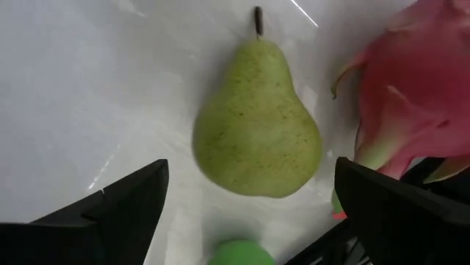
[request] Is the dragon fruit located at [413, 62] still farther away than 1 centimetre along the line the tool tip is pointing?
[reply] yes
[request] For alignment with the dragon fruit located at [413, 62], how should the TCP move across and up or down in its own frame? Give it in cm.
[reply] 8.4 centimetres to the right, 4.5 centimetres up
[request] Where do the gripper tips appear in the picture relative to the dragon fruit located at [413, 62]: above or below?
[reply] below
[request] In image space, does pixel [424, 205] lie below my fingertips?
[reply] yes
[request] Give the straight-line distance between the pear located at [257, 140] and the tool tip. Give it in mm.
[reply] 20 millimetres
